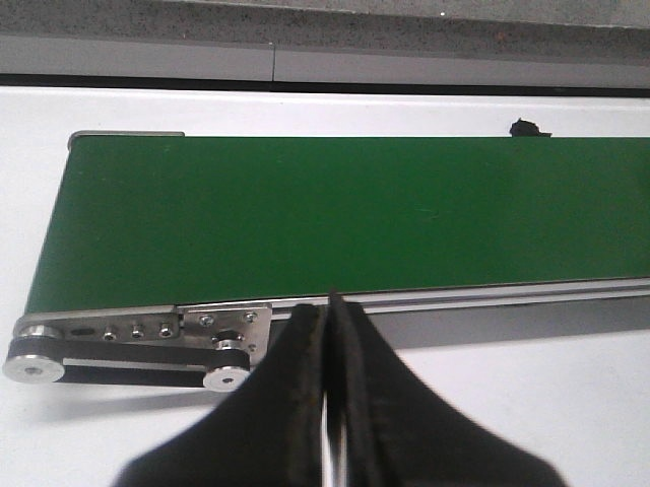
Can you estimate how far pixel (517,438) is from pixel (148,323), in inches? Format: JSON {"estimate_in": 9.4}
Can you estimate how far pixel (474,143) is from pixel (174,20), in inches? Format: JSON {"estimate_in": 11.9}
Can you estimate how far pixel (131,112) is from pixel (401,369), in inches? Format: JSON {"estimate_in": 18.8}
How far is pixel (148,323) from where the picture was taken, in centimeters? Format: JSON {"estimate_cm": 27.1}
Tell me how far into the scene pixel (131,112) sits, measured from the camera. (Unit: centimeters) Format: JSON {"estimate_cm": 49.7}
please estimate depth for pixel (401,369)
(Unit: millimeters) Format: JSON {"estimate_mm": 87}
